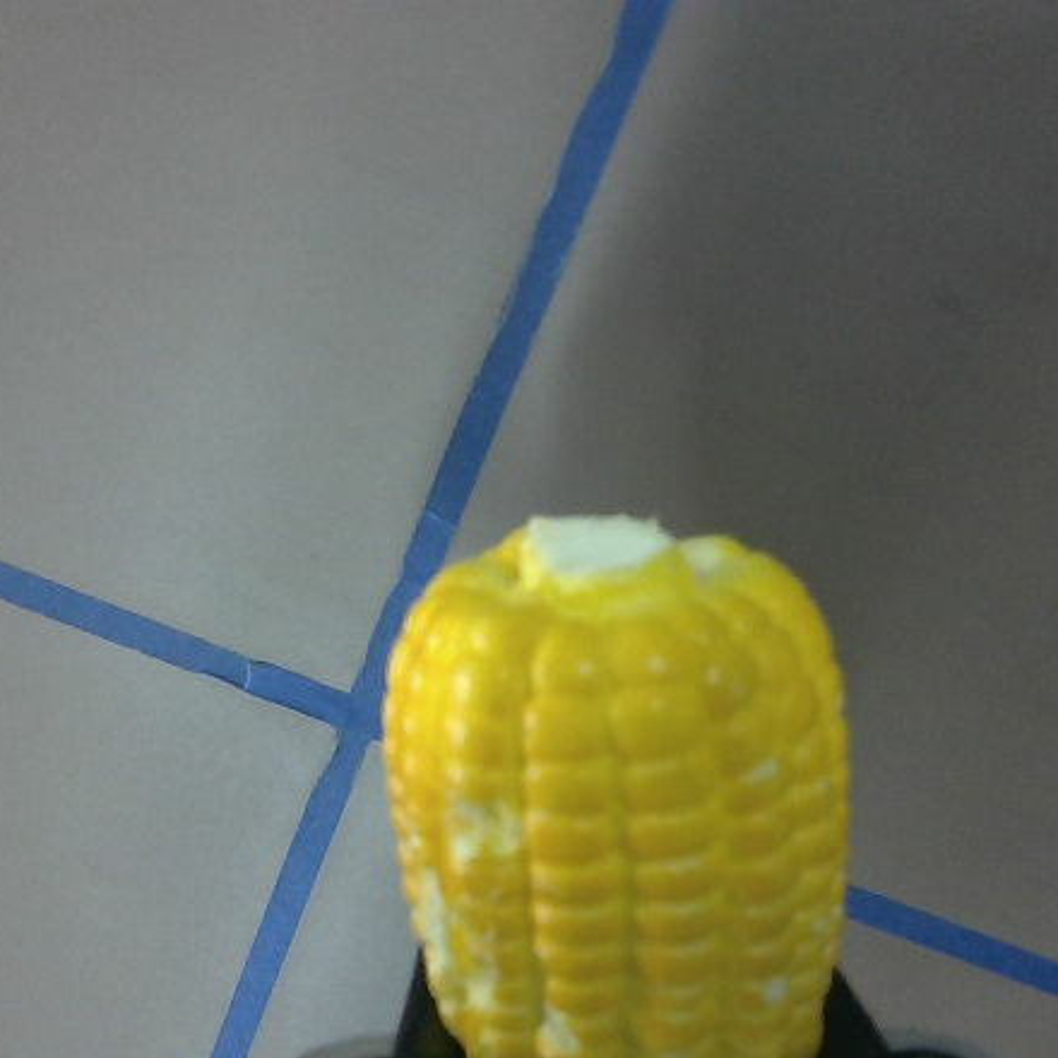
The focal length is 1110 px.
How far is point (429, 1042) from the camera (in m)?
0.118
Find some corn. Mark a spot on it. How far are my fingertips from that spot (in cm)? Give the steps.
Where the fingertips would meet: at (614, 981), depth ≈ 16.0 cm
Corn: at (614, 734), depth ≈ 10.1 cm
Ahead = object depth - fingertip depth = 10.1 - 16.0 = -5.9 cm
Right of the fingertips ≈ -0.5 cm
Down from the fingertips ≈ -4.4 cm
Total distance = √(ahead² + right² + down²) = √((-5.9)² + (-0.5)² + (-4.4)²) = 7.4 cm
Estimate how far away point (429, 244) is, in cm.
26.8
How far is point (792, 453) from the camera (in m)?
0.279
